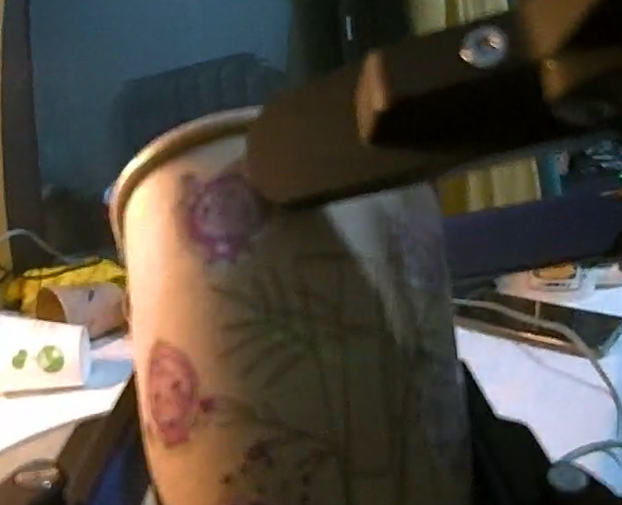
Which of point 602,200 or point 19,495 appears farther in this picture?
point 602,200

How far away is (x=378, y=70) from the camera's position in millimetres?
64

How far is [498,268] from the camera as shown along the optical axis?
5.30 inches

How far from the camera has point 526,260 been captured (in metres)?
0.132

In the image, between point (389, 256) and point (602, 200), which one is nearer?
point (389, 256)

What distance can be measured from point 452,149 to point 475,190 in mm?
1175

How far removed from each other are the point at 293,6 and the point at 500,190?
67.0cm

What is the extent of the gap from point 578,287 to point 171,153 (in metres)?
0.522

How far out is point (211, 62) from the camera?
973 mm

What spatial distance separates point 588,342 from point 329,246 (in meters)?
0.397

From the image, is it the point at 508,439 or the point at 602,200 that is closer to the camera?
the point at 508,439

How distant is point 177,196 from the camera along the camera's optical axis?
84mm

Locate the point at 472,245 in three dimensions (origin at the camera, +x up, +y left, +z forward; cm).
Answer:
(0.2, -4.3, 13.8)

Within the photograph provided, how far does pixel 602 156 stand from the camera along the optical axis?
156.5 cm

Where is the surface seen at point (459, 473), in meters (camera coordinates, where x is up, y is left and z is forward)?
(-0.034, -0.023, 0.077)

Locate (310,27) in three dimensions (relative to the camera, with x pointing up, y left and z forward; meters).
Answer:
(0.547, 0.000, 1.245)

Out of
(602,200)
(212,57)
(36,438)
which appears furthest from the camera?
(212,57)

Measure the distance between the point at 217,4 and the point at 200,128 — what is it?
3.329 feet

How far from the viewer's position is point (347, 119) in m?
0.073

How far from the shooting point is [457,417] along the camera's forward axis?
8.1cm

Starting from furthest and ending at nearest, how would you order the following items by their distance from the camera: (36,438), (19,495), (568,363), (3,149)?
(3,149)
(568,363)
(36,438)
(19,495)

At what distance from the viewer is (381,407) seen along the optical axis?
7.3 centimetres

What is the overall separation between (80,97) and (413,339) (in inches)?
29.12
